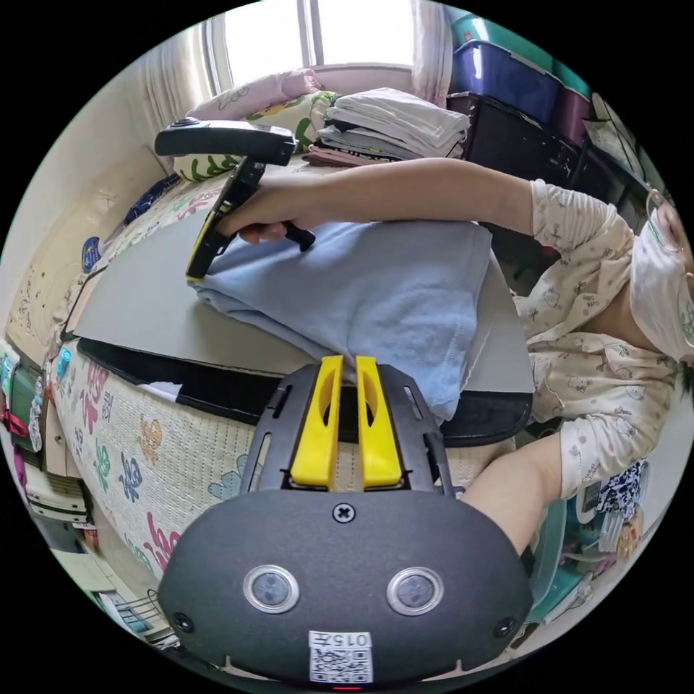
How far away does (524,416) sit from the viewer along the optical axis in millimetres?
214

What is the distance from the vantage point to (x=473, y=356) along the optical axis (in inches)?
9.66

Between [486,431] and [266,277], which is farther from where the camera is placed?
[266,277]

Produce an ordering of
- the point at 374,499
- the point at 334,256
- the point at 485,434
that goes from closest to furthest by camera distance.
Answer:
the point at 374,499 < the point at 485,434 < the point at 334,256

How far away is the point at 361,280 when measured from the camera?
25.4 cm

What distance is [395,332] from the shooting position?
0.758ft

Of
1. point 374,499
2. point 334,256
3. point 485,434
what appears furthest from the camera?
point 334,256

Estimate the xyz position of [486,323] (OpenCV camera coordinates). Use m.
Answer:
(0.208, -0.046, 0.263)

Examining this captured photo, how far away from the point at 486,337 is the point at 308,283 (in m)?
0.264

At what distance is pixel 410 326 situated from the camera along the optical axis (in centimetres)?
23.0

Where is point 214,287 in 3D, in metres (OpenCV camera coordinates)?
(-0.217, -0.106, 0.272)

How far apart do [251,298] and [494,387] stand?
1.170 ft

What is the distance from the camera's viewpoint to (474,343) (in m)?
0.252

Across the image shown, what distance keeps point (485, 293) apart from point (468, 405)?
19.2cm

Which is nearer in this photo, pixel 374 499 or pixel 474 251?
pixel 374 499

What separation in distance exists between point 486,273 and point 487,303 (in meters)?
0.075

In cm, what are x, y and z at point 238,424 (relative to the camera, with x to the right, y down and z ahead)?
(-14.7, 9.4, 23.7)

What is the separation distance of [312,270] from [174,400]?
0.975 feet

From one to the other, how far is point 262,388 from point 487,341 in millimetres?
318

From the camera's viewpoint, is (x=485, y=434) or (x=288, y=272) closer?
(x=485, y=434)

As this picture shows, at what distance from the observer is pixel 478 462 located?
0.210 metres

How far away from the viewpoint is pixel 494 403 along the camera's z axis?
221 mm

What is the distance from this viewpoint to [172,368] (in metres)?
0.265
